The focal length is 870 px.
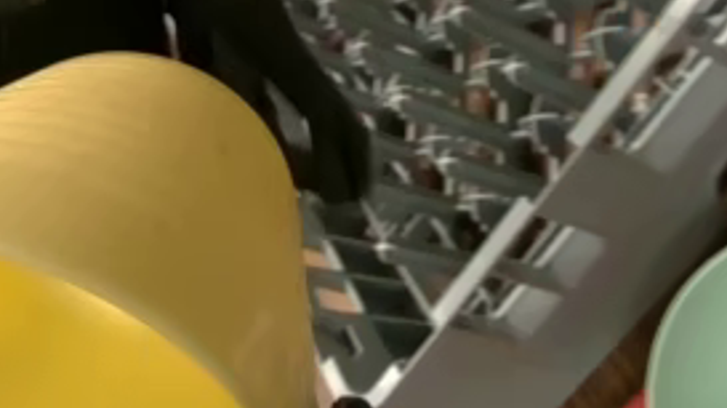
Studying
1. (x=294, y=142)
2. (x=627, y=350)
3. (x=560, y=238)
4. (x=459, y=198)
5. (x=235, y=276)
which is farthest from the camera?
(x=459, y=198)

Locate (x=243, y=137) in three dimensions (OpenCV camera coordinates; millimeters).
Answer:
(-19, -11, 135)

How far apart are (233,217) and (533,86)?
0.356 metres

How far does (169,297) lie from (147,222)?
0.013 m

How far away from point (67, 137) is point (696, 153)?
297 mm

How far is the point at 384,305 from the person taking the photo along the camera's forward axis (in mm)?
464

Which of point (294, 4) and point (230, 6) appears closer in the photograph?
point (230, 6)

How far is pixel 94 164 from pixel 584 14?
39.4 cm

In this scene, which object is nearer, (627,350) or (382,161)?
(627,350)

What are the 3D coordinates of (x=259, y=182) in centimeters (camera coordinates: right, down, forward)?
(-1.5, -0.3, 12.8)

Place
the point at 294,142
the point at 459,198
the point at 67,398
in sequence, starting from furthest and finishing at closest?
the point at 459,198, the point at 294,142, the point at 67,398

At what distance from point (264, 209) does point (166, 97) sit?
2.4 centimetres

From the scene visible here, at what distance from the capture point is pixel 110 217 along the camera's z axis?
8.6 centimetres

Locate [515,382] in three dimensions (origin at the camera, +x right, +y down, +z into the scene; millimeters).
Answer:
(68, 80, 406)

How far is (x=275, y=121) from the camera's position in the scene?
16.4 centimetres

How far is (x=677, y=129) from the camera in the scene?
0.337 metres

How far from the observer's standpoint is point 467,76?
0.501m

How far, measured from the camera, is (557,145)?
433 mm

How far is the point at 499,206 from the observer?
0.457 meters

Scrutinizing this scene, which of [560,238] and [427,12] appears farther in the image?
[427,12]

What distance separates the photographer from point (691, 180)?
356mm

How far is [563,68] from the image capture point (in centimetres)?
44.6

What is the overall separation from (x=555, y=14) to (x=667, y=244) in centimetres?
13.9
